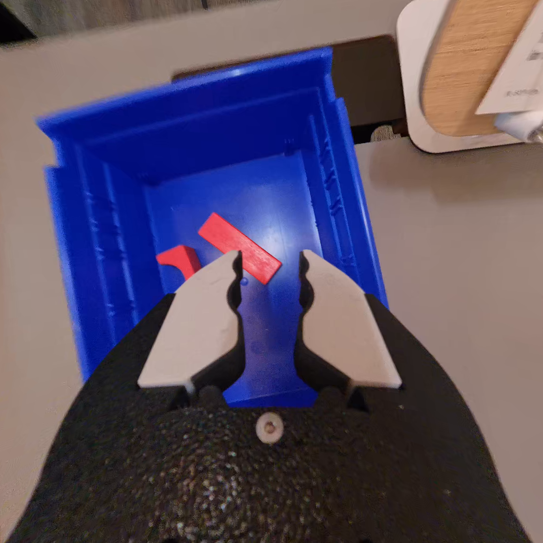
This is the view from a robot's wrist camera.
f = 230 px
farther from lens, the blue bin located at x=96, y=234 or the red arch-shaped block located at x=180, y=260 ... the red arch-shaped block
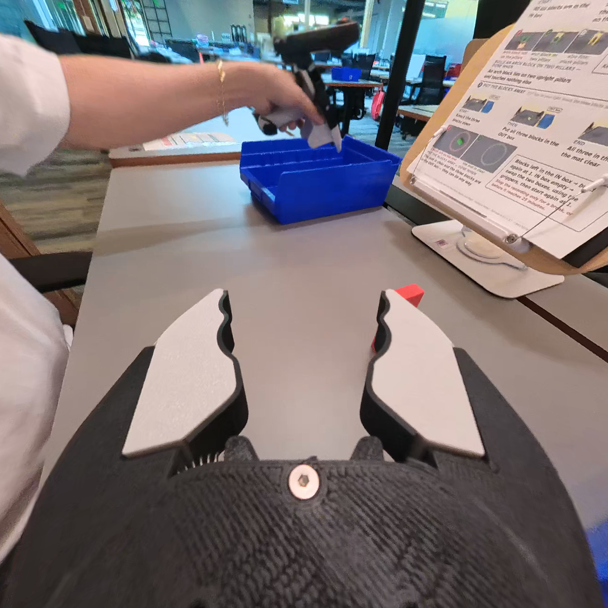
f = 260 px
farther from lens, the surface at x=607, y=397 or the surface at x=149, y=108 ... the surface at x=149, y=108
